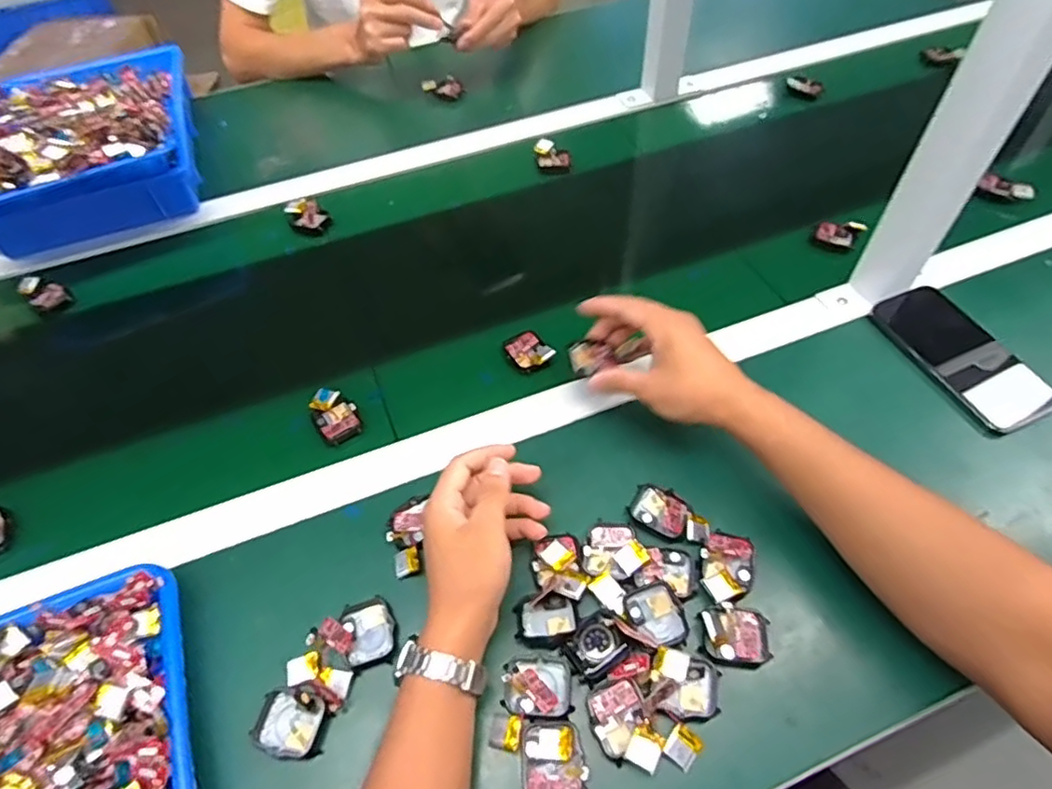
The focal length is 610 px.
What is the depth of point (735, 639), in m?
0.419
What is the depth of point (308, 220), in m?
0.719
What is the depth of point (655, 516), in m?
0.483
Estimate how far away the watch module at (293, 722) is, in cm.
40.9
